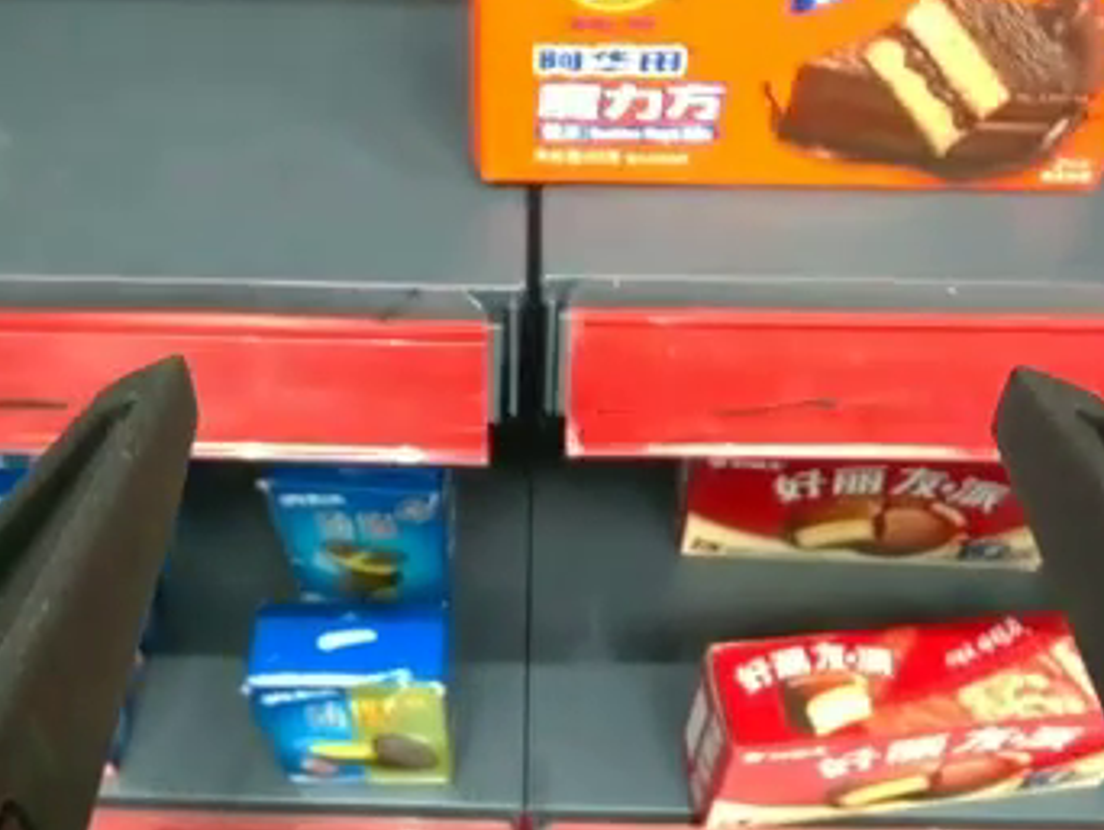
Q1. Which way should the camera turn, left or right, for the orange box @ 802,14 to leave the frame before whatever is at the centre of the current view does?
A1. Left

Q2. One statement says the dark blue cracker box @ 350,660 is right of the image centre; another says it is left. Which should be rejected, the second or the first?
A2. The first

